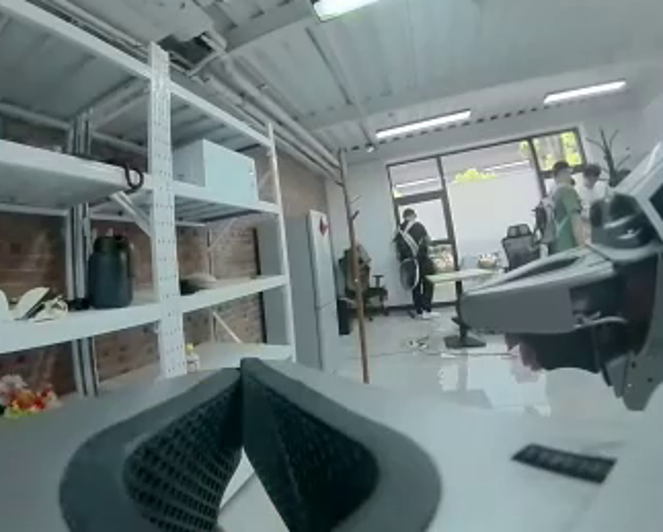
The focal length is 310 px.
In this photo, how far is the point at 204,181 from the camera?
3.965ft

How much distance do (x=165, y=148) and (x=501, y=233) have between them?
5542 millimetres

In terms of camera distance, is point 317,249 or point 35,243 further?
point 317,249

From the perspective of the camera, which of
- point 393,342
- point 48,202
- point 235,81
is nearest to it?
point 48,202

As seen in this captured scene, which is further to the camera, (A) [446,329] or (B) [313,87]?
(A) [446,329]

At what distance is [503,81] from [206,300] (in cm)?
377.6

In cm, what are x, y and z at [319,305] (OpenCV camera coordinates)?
(-9.6, 32.6, 263.7)

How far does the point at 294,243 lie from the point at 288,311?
3.009 feet

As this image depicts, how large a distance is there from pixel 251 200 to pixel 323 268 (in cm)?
138.1

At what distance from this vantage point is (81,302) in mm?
682

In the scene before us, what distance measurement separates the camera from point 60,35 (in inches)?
18.85

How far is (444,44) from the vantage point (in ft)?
8.295

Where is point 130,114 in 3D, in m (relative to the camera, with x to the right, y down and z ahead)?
(-0.874, -0.681, 1.078)

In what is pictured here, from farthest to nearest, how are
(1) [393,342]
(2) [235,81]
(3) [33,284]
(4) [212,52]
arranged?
1. (1) [393,342]
2. (2) [235,81]
3. (4) [212,52]
4. (3) [33,284]

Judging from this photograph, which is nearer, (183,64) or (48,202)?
(48,202)

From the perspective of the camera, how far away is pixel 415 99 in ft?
10.874

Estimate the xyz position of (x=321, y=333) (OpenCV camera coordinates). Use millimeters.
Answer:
(-75, 566, 2641)

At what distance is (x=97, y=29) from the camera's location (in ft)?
3.287

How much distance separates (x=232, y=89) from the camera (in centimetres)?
208.7

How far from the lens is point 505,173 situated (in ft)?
16.925

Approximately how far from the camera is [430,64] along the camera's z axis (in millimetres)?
2865

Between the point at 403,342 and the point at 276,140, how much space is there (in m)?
2.707

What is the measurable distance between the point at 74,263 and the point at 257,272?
5.977 feet
